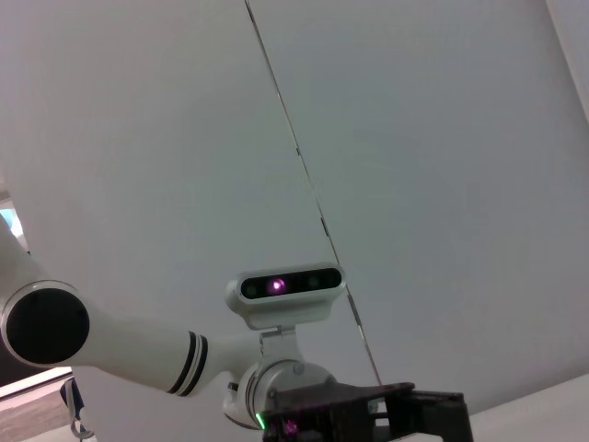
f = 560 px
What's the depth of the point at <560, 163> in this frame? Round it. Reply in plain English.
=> The camera depth at the point at <560, 163> is 31 in.
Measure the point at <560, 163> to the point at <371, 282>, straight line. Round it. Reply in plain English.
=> The 3D distance between the point at <560, 163> and the point at <371, 282> comes to 12 in.
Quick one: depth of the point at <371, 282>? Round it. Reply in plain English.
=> In this image, the depth of the point at <371, 282> is roughly 31 in.
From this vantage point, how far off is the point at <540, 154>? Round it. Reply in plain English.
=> The camera depth at the point at <540, 154> is 31 in.
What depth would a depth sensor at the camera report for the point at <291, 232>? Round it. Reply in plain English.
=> The point at <291, 232> sits 31 in from the camera.
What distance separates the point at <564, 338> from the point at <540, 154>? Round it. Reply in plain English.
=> The direct distance between the point at <564, 338> and the point at <540, 154> works out to 10 in.
